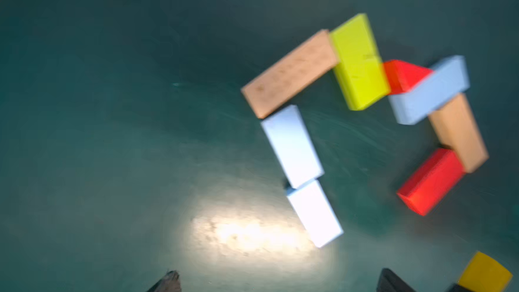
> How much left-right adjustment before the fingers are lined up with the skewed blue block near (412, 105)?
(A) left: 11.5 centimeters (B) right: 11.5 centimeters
(B) right: 11.5 centimeters
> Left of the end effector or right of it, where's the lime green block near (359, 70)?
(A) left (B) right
(B) right
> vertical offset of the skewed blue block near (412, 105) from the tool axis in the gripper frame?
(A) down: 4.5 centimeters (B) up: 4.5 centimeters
(B) up: 4.5 centimeters
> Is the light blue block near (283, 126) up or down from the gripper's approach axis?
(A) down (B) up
(B) up
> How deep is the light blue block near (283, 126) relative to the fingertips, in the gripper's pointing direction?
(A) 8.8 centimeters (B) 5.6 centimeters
(A) 8.8 centimeters
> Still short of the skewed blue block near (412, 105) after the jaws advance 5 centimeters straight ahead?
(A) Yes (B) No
(A) Yes
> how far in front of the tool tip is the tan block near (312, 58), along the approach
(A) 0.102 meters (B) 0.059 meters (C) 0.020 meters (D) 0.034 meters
(A) 0.102 meters
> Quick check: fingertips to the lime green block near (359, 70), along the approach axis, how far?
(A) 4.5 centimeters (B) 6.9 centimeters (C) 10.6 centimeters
(C) 10.6 centimeters
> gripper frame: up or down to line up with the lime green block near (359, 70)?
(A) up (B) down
(A) up
